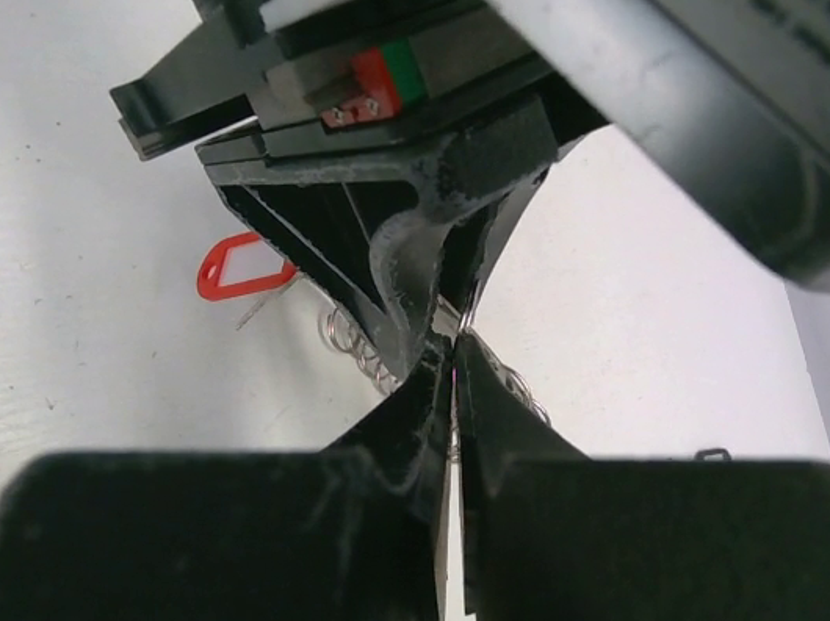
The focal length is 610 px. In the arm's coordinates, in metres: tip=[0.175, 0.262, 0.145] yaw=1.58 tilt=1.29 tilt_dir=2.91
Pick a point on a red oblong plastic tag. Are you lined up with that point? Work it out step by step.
Red oblong plastic tag: pixel (210, 276)
Going straight down, the gripper lands at: (253, 400)
Gap right in the image ≈ -0.024 m
Gap up in the image ≈ 0.048 m
Image right, in the arm's axes = (cos(yaw), sin(yaw)) = (cos(1.58), sin(1.58)) = (-0.009, 1.000)
Image up, in the arm's axes = (-sin(yaw), cos(yaw)) = (-1.000, -0.009)
Move = gap right × image right + gap up × image up = -0.024 × (-0.009, 1.000) + 0.048 × (-1.000, -0.009) = (-0.048, -0.024) m
New position = tip + move = (0.175, 0.262) + (-0.048, -0.024) = (0.127, 0.238) m
Distance to move = √((-0.048)² + (-0.024)²) = 0.054 m
Lined up (within 0.02 m)? 0.054 ≥ 0.02, so no
